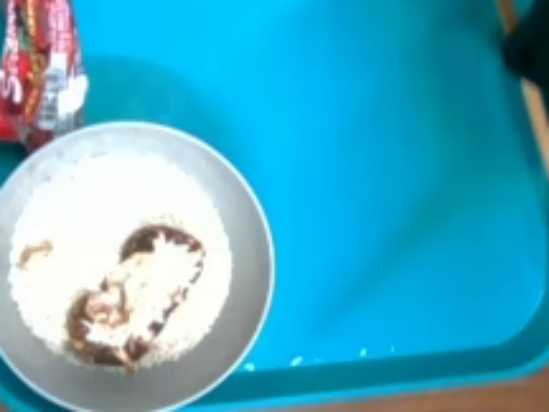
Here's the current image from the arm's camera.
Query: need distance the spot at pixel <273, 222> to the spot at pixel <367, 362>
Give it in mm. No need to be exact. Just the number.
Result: 84
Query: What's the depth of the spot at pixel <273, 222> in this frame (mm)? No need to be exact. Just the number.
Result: 391
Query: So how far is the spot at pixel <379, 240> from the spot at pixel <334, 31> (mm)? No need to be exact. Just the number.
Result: 102
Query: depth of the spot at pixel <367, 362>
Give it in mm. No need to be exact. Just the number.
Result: 405
